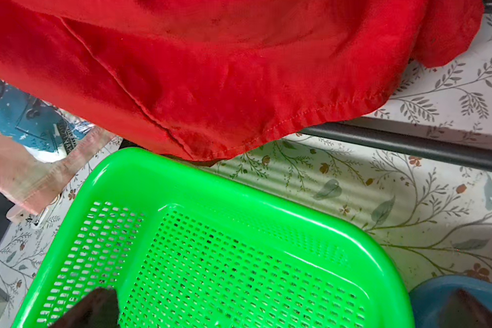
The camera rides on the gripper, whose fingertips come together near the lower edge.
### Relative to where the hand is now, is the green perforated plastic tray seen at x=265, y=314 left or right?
Left

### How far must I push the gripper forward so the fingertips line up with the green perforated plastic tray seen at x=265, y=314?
About 6.2in

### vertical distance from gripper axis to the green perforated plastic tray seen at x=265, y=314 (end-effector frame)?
9.0in down

